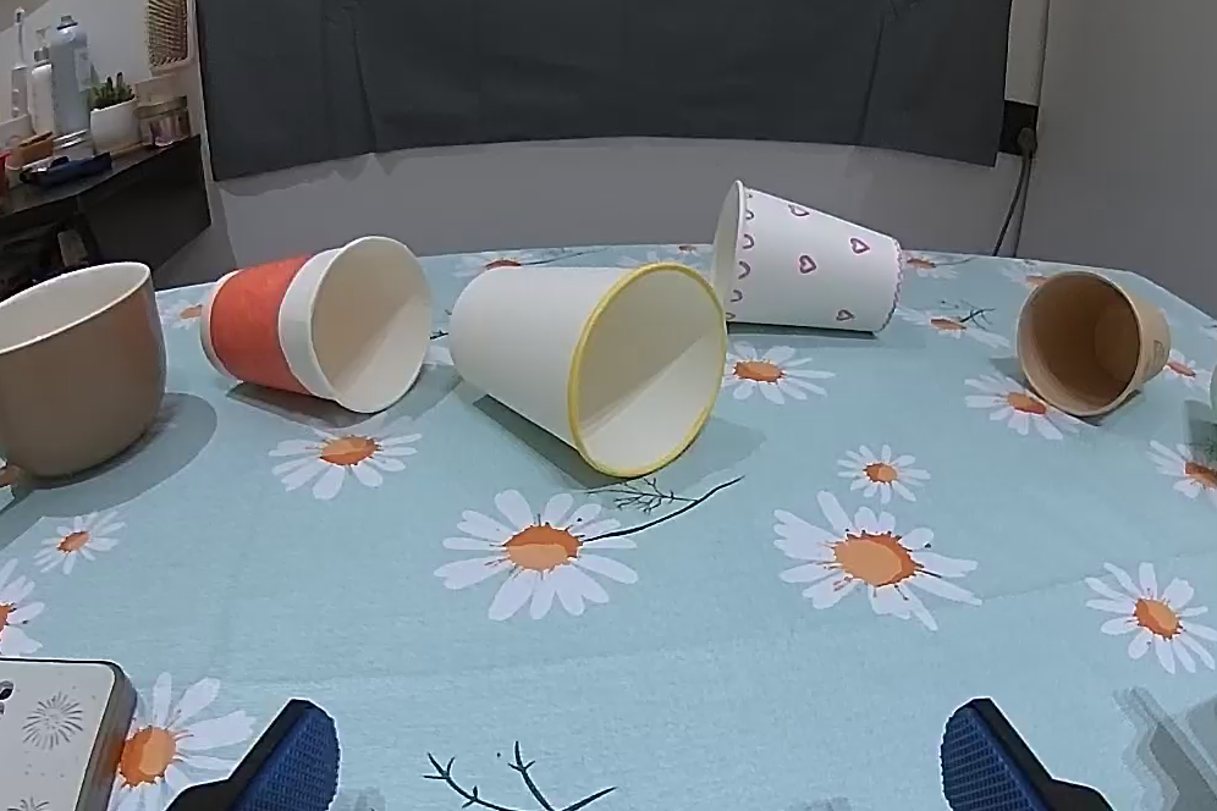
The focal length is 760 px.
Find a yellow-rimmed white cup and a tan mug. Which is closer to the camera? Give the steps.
Yellow-rimmed white cup: pixel (613, 359), depth ≈ 27.8 cm
Tan mug: pixel (64, 370), depth ≈ 22.4 cm
Comparison: 22.4 < 27.8
Closer: tan mug
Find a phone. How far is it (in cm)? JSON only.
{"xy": [29, 734], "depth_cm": 14.0}
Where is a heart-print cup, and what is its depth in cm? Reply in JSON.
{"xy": [783, 260], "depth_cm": 34.9}
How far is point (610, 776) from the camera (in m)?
0.166
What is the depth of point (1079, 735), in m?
0.171
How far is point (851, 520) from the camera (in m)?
0.251
